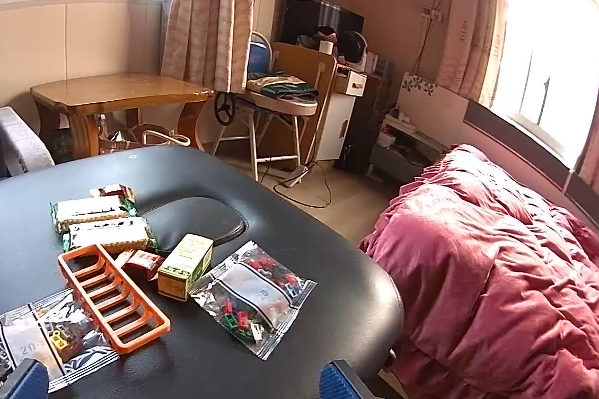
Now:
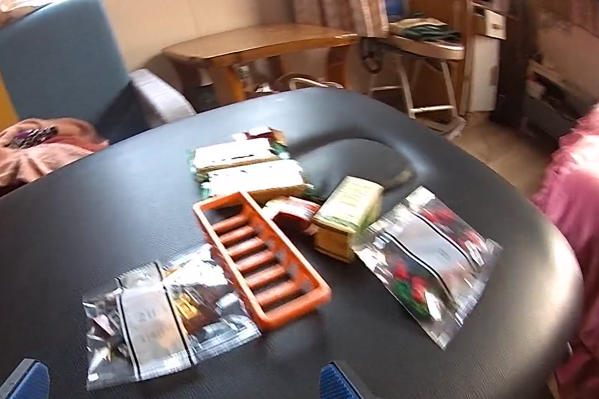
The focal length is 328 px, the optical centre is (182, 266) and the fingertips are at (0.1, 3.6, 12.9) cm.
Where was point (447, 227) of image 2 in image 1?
[268, 272]
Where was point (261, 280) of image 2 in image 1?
[116, 317]
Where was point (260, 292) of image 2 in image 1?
[116, 326]
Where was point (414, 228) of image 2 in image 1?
[240, 274]
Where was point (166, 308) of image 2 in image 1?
[43, 342]
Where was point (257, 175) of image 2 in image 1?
[109, 230]
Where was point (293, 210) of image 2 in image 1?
[140, 261]
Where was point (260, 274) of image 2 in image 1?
[115, 312]
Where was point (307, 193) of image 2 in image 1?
[151, 246]
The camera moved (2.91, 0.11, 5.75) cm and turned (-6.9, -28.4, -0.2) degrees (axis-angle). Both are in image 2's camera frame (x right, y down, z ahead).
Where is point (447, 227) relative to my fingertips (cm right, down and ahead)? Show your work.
Match in image 1: (268, 272)
Lens distortion: too large to triangulate
Estimated depth: about 19.2 cm
Right of the camera: about 20.6 cm
Down from the camera: about -3.0 cm
From the fingertips = (right, down, depth) - fingertips = (20.6, -3.0, 19.2) - (0.1, 3.6, 12.9) = (20.5, -6.6, 6.3) cm
Between the fingers? no
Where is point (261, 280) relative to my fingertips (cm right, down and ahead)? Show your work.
Match in image 1: (116, 317)
Lens distortion: too large to triangulate
Estimated depth: about 22.7 cm
Right of the camera = (x - centre x) * depth / focal length = (261 - 182) * 22.7 / 328 = 5.5 cm
Down from the camera = (y - centre y) * depth / focal length = (280 - 266) * 22.7 / 328 = 1.0 cm
From the fingertips = (right, down, depth) - fingertips = (5.5, 1.0, 22.7) - (0.1, 3.6, 12.9) = (5.4, -2.6, 9.8) cm
Between the fingers? no
